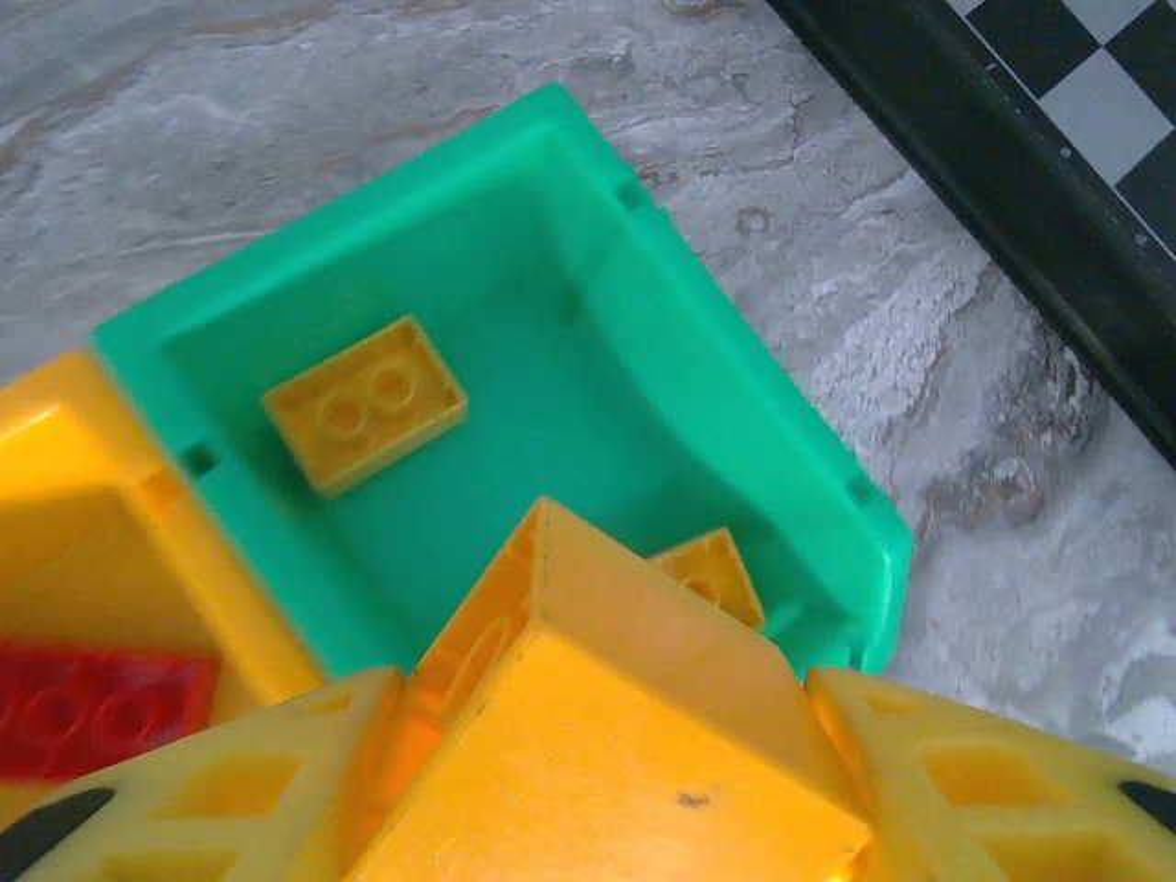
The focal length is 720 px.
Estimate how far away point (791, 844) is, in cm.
6.7
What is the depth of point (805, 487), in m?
0.178
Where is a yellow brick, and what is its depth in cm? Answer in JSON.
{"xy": [357, 412], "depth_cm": 20.1}
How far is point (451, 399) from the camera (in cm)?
20.8
